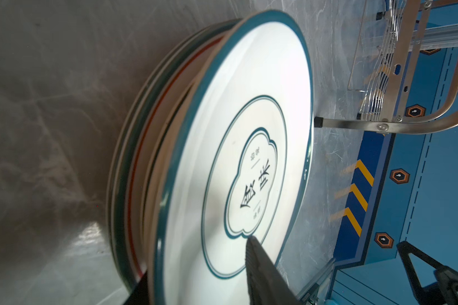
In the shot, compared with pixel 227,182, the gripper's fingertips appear lower.
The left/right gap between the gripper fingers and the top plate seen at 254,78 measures 2.4 cm to the right.
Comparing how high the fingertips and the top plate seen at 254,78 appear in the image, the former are lower.
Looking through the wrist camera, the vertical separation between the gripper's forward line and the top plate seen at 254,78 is 7.0 cm up.
